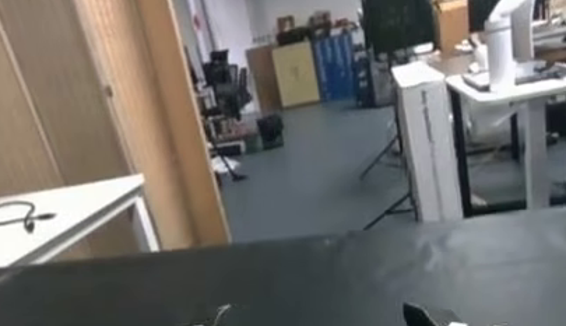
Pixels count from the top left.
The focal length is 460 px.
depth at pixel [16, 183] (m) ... 2.41
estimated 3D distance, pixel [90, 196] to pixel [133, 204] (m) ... 0.12
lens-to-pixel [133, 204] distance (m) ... 1.34
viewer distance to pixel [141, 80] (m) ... 2.35
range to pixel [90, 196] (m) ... 1.27
